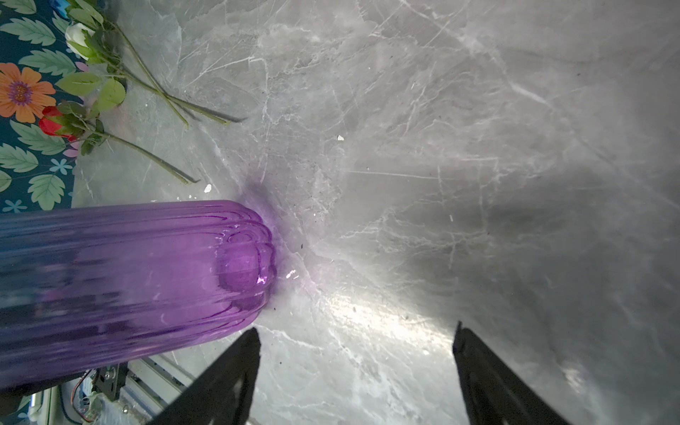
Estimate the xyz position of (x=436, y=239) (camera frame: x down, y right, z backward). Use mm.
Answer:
(18, 54, -148)

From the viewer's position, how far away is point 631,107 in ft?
0.364

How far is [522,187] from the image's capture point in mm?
129

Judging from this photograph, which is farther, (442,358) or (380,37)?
(380,37)

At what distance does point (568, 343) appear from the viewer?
0.115 m

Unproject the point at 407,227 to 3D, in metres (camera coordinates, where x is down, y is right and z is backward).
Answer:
(0.012, 0.038, -0.157)

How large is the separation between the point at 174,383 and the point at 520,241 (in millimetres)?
372

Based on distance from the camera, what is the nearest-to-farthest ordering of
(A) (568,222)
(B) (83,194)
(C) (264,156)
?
(A) (568,222)
(C) (264,156)
(B) (83,194)

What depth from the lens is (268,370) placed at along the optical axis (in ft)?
0.675

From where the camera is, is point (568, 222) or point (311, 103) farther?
point (311, 103)

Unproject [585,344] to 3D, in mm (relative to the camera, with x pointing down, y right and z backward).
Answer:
(61, 112, -113)

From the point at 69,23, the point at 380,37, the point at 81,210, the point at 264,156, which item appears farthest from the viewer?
the point at 69,23

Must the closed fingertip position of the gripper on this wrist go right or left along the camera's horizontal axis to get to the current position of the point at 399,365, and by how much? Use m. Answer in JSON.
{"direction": "right", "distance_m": 0.031}

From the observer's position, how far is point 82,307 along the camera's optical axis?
0.419 ft

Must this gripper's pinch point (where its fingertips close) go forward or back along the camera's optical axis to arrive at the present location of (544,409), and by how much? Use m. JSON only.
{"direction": "back", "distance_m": 0.037}

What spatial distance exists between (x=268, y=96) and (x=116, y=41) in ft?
1.480

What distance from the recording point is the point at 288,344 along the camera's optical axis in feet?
0.649

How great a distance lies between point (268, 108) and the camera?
0.751ft

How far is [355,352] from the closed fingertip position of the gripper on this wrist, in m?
0.086

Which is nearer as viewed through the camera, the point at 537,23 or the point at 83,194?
the point at 537,23

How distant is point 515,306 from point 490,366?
7.1 centimetres

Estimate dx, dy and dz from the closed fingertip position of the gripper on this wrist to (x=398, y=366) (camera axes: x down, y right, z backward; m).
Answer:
(0.045, 0.030, -0.058)

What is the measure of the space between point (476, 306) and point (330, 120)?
15.8cm

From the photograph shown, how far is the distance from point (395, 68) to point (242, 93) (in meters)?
0.167

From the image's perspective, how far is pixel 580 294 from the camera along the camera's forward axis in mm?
115

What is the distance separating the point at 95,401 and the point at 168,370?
0.531ft

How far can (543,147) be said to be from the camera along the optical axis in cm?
12.6
